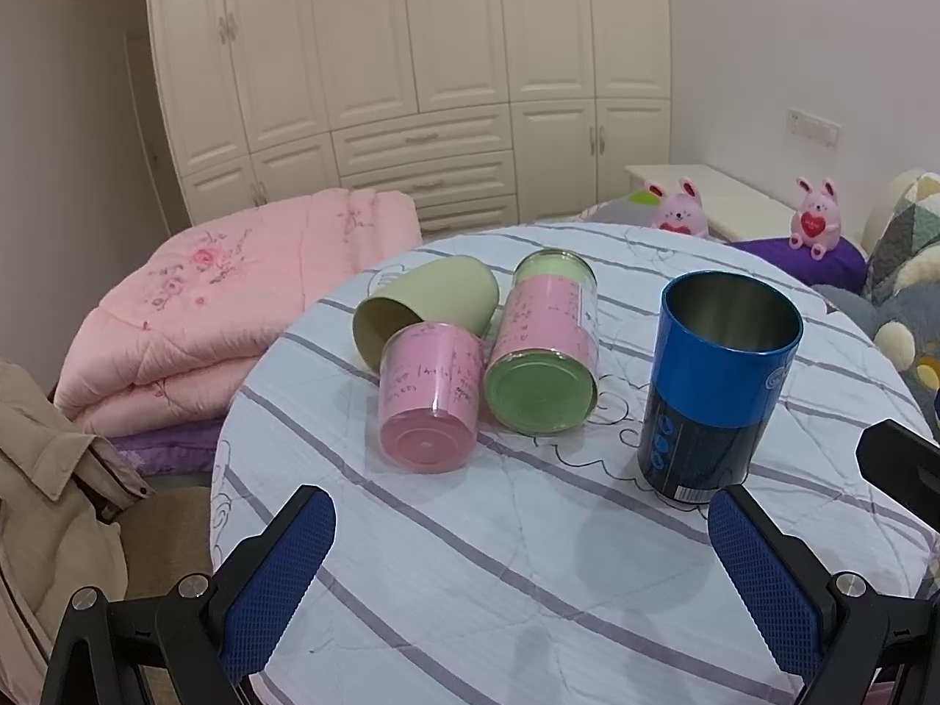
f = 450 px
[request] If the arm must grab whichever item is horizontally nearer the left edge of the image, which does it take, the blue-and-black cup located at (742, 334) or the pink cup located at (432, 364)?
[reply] The pink cup.
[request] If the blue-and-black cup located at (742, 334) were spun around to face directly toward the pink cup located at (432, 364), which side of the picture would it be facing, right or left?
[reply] Left.
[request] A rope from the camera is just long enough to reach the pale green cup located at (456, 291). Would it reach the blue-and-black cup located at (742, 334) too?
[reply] Yes.
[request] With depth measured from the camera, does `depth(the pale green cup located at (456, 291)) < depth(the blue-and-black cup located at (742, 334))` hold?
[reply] No.
